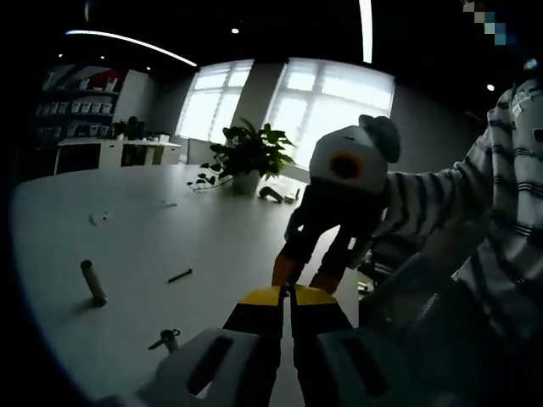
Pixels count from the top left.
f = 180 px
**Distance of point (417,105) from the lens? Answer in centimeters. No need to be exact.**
From the lens, point (417,105) is about 168 cm away.

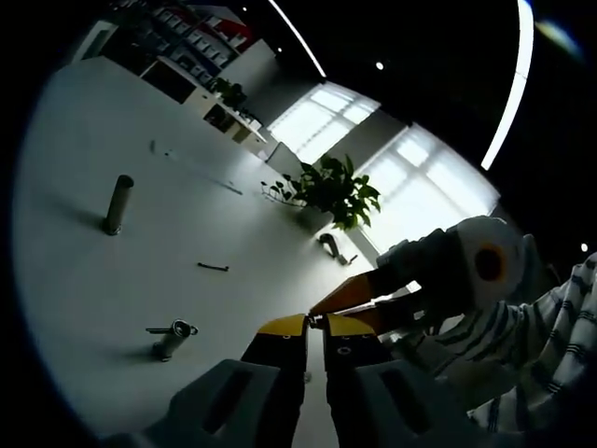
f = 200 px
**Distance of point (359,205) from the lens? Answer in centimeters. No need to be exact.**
From the lens, point (359,205) is about 84 cm away.

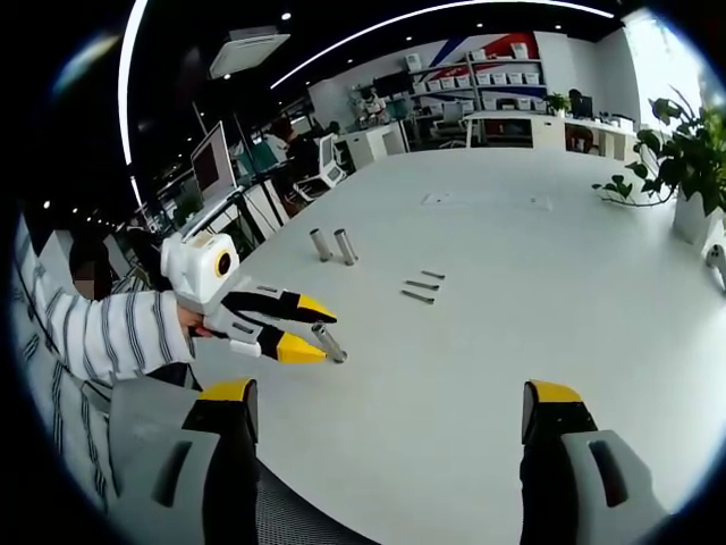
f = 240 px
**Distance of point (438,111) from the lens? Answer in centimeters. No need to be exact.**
From the lens, point (438,111) is about 427 cm away.

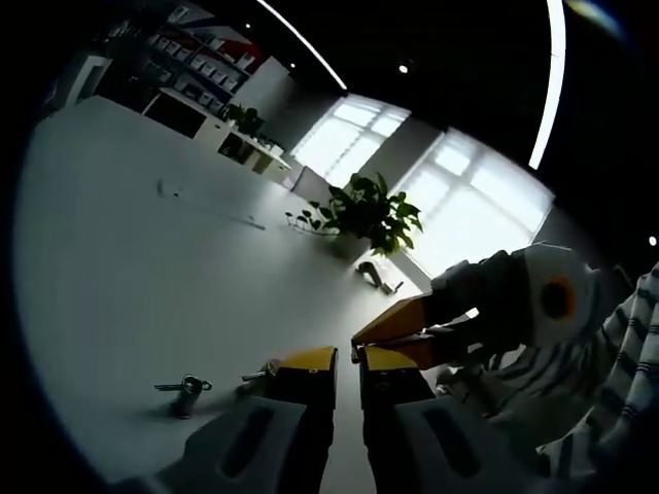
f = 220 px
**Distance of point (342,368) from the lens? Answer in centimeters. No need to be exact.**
From the lens, point (342,368) is about 31 cm away.

